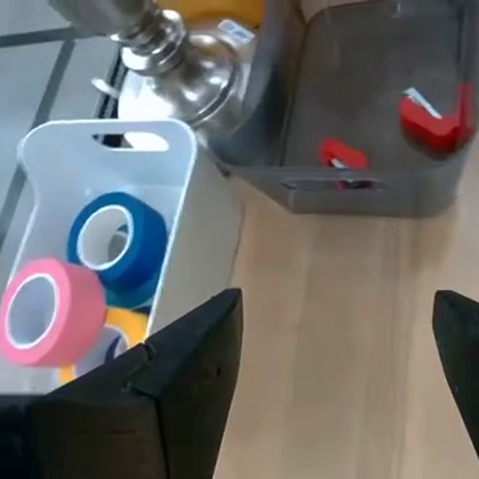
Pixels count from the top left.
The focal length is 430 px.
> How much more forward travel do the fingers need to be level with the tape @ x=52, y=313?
12.2cm.
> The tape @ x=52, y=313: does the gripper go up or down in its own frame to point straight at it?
In the tool frame, pointing straight at the tape @ x=52, y=313 requires the gripper to move down.
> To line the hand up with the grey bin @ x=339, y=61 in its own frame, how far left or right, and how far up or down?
In the gripper's own frame, pointing the fingers straight at the grey bin @ x=339, y=61 calls for a shift of 1.7cm to the right and 7.4cm up.
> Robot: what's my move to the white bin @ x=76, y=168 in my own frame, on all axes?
17.2cm to the left, 0.2cm up and 20.8cm forward in the gripper frame.
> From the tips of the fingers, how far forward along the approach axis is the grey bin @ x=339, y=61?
Approx. 25.7cm.
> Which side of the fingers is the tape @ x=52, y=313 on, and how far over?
Around 15.5cm to the left.
